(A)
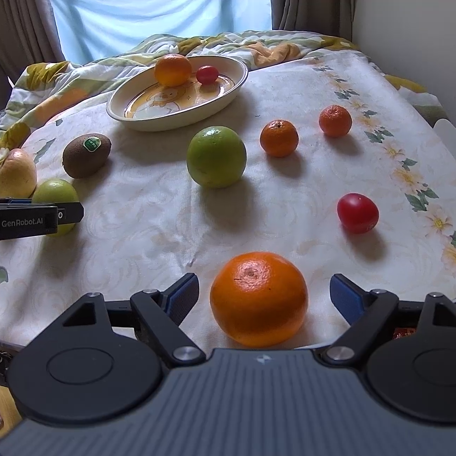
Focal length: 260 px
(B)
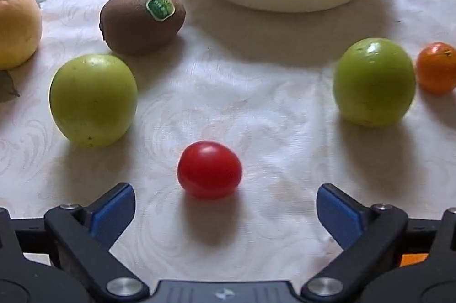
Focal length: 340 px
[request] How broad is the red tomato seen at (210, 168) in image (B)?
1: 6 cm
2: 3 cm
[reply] 2
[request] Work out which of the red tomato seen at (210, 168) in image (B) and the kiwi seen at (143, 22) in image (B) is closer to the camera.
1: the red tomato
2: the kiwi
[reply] 1
